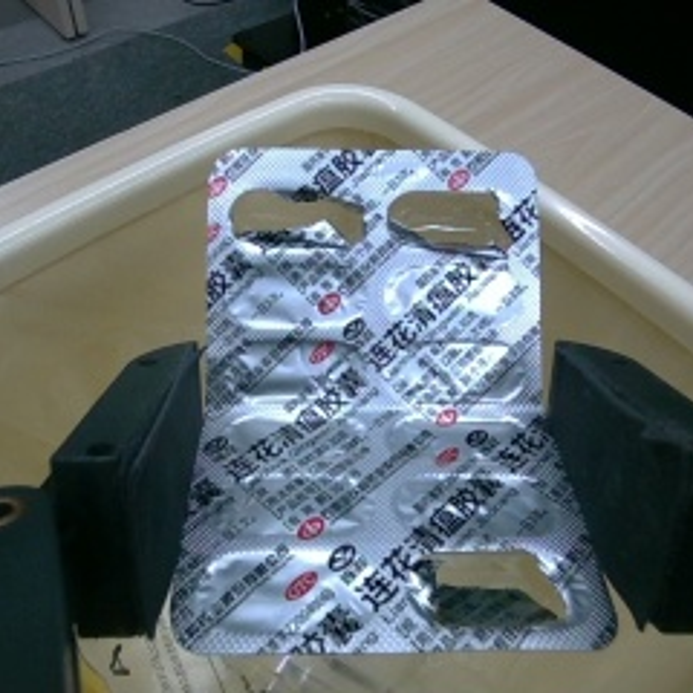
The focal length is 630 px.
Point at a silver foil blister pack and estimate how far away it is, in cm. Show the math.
Position in the image: (382, 521)
Edge pixels: (392, 151), (392, 651)
Size in pixels = 651 - 151 = 500 px
True size ≈ 7.8 cm
Distance = focal length · true size / size in pixels = 630 · 7.8 / 500 = 9.8 cm
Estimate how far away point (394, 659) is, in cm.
22.6
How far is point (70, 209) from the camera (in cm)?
13.9
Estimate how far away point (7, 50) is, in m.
1.475
